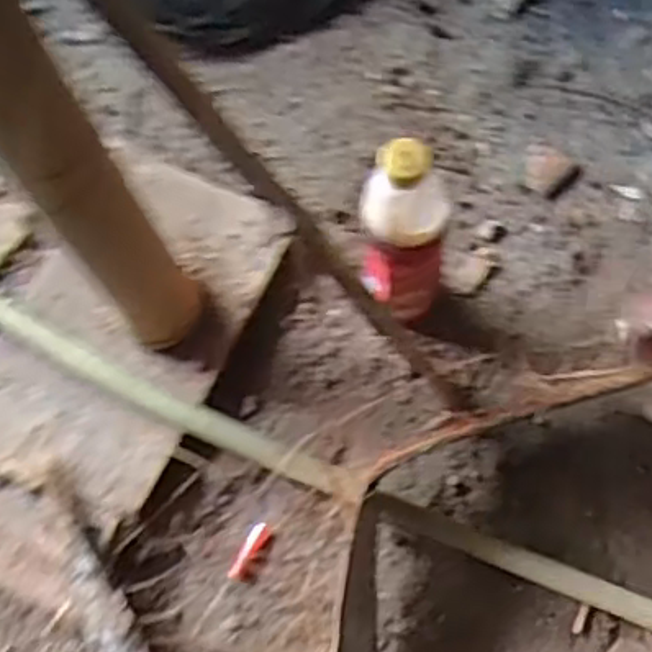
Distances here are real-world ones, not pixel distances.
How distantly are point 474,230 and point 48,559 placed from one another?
0.40 m

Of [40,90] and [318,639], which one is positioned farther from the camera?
[318,639]

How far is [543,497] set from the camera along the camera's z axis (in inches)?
26.82

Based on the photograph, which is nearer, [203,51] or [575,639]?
[575,639]

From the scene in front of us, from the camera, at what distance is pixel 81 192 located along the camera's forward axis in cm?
53.4

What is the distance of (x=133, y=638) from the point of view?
0.64 m

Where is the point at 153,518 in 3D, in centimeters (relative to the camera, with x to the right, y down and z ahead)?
(-12.4, 13.8, 68.0)

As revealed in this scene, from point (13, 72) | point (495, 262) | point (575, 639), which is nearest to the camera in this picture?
point (13, 72)

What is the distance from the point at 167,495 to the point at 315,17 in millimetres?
417

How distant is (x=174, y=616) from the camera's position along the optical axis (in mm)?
652

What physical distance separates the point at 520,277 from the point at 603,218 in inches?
3.40

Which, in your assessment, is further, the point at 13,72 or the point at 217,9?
the point at 217,9

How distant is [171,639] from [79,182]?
32.1 centimetres

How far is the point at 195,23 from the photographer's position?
0.78 metres

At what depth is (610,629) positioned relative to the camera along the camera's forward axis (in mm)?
653

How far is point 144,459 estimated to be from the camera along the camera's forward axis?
2.230 ft

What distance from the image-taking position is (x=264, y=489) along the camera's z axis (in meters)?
0.69

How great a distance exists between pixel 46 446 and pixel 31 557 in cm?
7.9

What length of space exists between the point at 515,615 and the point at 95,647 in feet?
0.96

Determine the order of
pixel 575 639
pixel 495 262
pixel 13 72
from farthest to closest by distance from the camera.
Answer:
pixel 495 262, pixel 575 639, pixel 13 72

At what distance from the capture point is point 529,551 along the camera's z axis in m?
0.66

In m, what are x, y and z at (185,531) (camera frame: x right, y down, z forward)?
(-0.101, 0.149, 0.682)

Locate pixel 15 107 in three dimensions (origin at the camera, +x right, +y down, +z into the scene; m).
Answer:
(-0.151, -0.107, 0.475)
